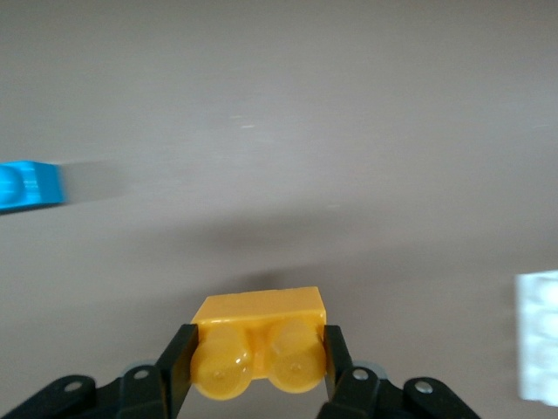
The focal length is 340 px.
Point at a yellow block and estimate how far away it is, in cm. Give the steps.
Position in the image: (258, 333)
Opposite edges: (196, 349), (322, 337)
Apparent span = sqrt((322 - 196)**2 + (349 - 337)**2) = 127 px
Physical span ~ 5.5 cm
Distance = focal length * physical span / apparent span = 340 * 5.5 / 127 = 14.7 cm
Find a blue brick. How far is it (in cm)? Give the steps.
Position in the image: (30, 183)
Opposite edges: (27, 161), (32, 207)
Apparent span = sqrt((32 - 27)**2 + (207 - 161)**2) = 46 px
Physical span ~ 3.5 cm
Distance = focal length * physical span / apparent span = 340 * 3.5 / 46 = 25.9 cm
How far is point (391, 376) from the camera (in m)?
0.320
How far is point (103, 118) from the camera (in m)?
0.275
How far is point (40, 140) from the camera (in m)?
0.270
